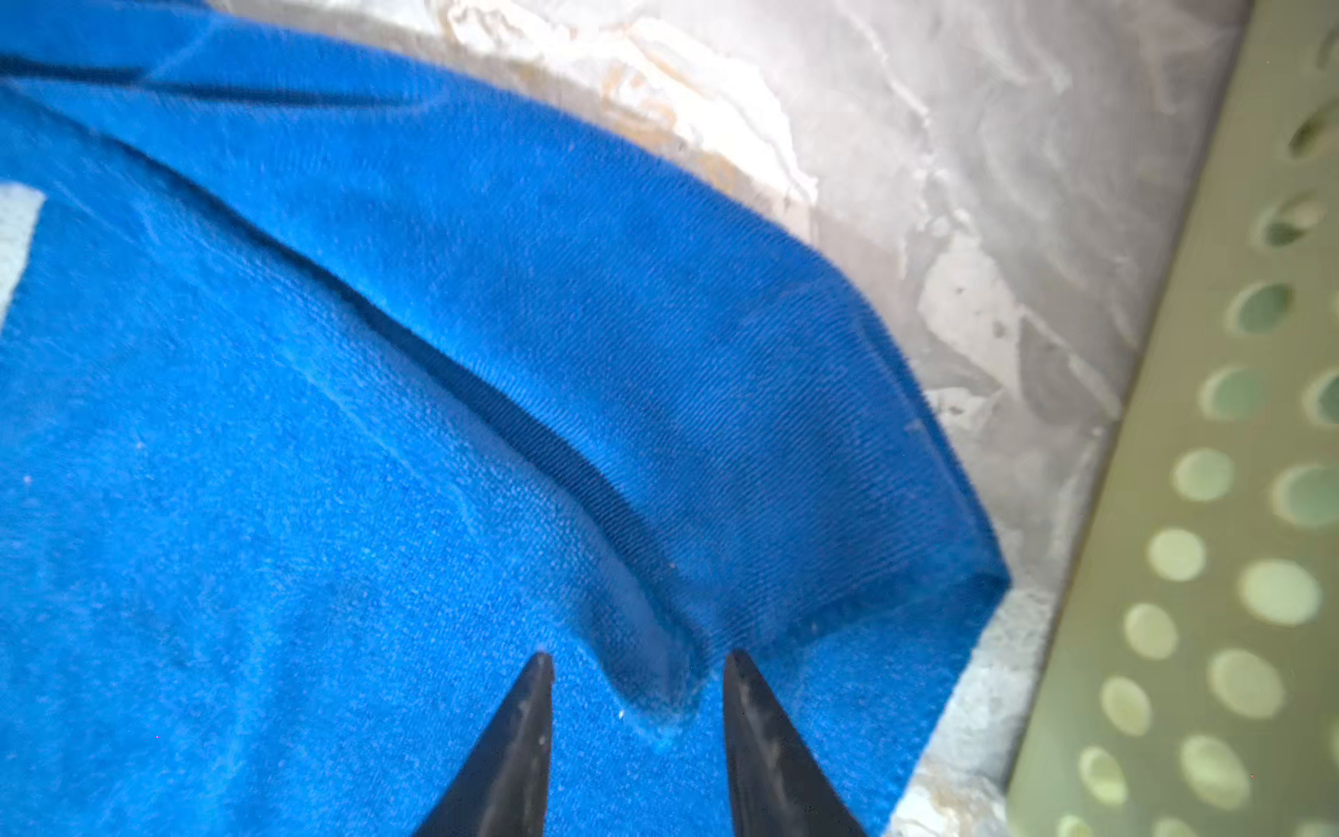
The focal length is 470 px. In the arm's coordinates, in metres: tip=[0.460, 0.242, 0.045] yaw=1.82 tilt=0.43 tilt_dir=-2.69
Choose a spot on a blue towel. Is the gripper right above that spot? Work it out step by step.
Blue towel: at (439, 399)
Going straight down, the gripper lands at: (645, 613)
Offset right in the picture ≈ -0.049 m
Offset up in the picture ≈ 0.052 m
Picture right, in the arm's axes = (cos(yaw), sin(yaw)) = (cos(1.82), sin(1.82)) = (-0.247, 0.969)
Picture up, in the arm's axes = (-sin(yaw), cos(yaw)) = (-0.969, -0.247)
Move = offset right × picture right + offset up × picture up = -0.049 × (-0.247, 0.969) + 0.052 × (-0.969, -0.247) = (-0.038, -0.060) m
Goal = tip + move = (0.460, 0.242) + (-0.038, -0.060) = (0.422, 0.182) m
Distance to move = √((-0.038)² + (-0.060)²) = 0.071 m
Lined up (within 0.02 m)? 0.071 ≥ 0.02, so no
